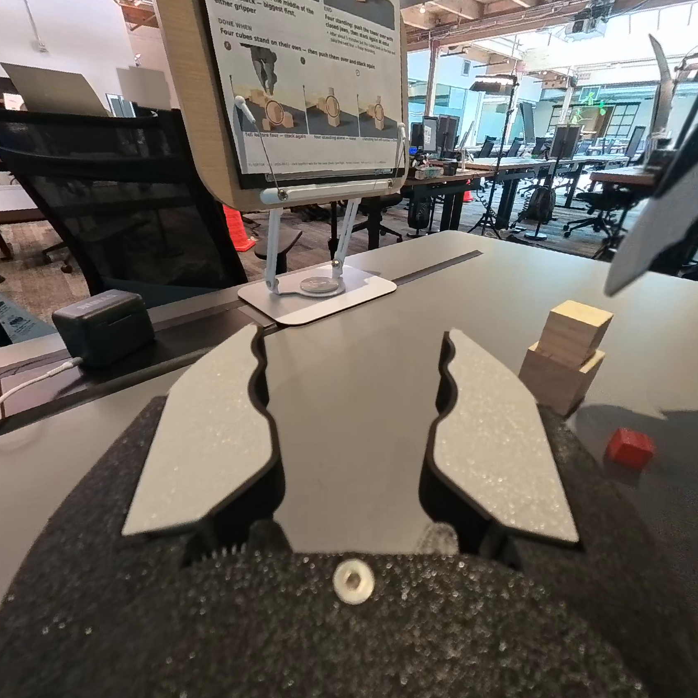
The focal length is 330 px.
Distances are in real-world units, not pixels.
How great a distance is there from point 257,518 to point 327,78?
48.2cm

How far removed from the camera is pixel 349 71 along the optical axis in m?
0.415

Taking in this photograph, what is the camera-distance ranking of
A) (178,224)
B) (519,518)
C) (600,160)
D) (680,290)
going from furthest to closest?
(600,160), (178,224), (680,290), (519,518)

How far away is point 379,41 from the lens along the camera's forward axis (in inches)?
17.19

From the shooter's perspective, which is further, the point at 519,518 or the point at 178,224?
the point at 178,224

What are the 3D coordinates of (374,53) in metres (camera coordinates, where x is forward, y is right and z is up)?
(0.435, 0.034, 0.382)

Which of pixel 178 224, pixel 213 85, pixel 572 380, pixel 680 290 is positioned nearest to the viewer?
pixel 572 380

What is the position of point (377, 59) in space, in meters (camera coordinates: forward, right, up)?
(0.440, 0.037, 0.379)

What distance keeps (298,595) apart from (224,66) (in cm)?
42.5

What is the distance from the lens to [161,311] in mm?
477

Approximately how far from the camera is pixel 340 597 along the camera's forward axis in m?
0.047

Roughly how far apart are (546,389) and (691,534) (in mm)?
133

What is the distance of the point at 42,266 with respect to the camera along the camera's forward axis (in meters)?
2.809

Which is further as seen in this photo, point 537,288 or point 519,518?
point 537,288

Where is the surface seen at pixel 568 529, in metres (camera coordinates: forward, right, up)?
(0.059, 0.040, -0.033)

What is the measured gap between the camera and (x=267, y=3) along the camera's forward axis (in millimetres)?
335

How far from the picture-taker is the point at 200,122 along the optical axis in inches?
12.81

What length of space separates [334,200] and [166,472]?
0.442 m

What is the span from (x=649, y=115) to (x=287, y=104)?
22.962 feet

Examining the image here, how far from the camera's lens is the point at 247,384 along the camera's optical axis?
9.3 centimetres

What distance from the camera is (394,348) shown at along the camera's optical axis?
1.316ft

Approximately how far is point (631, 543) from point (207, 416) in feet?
0.297

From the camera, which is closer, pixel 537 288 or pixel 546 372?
pixel 546 372
